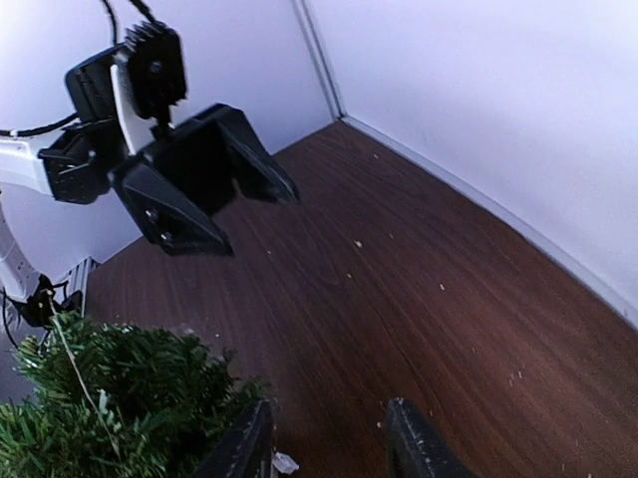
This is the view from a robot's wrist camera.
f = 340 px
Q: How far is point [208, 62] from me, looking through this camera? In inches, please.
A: 24.3 inches
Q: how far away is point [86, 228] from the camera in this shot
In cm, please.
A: 67.4 centimeters
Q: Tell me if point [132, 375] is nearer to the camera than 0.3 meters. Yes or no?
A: yes
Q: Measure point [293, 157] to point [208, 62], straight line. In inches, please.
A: 11.0 inches
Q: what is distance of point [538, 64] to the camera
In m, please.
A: 0.276 meters
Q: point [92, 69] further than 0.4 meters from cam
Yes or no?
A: no
